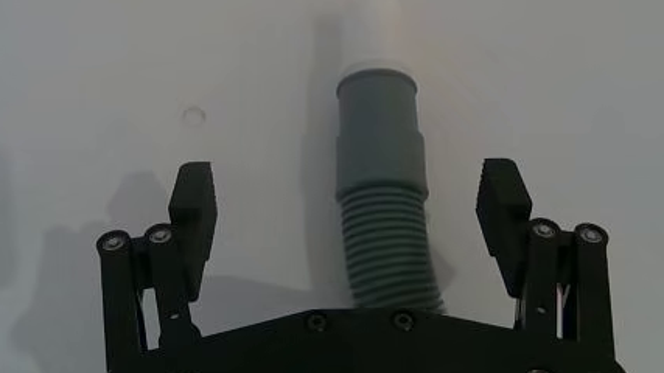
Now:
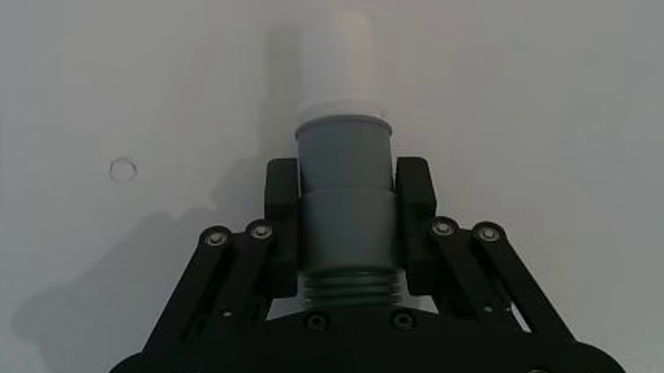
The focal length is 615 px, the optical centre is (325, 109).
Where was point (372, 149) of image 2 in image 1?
[398, 95]
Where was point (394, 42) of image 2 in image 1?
[420, 31]
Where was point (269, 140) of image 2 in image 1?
[314, 102]
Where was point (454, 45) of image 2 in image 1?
[470, 35]
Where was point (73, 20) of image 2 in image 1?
[162, 4]
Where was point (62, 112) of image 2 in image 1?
[149, 72]
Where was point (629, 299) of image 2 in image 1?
[616, 242]
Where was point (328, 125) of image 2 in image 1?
[364, 76]
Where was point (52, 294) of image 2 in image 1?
[132, 209]
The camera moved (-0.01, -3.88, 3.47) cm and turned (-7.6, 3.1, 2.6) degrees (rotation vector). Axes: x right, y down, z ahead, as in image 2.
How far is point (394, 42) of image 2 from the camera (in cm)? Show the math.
Same point in image 1: (420, 31)
Lens distortion: small
With the camera's turn undone = (420, 31) rotated by (7.6, -3.1, -2.6) degrees = (383, -57)
Disparity in y = -57 - 42 = -99 px
Pixels from centre = -57 - 109 = -166 px
Depth = (focal length * move down - pixels from centre * move ahead) / disparity = (615 * (-3.88) - (-166) * 3.47) / (-99) = (-2386.2 - (-576.02)) / (-99) = -1810.18 / (-99) = 18.3 cm
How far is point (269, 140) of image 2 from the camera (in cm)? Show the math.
Same point in image 1: (314, 102)
Lens distortion: small
With the camera's turn undone = (314, 102) rotated by (7.6, -3.1, -2.6) degrees = (278, 21)
Disparity in y = 21 - 140 = -119 px
Pixels from centre = 21 - 109 = -88 px
Depth = (focal length * move down - pixels from centre * move ahead) / disparity = (615 * (-3.88) - (-88) * 3.47) / (-119) = (-2386.2 - (-305.36)) / (-119) = -2080.84 / (-119) = 17.5 cm
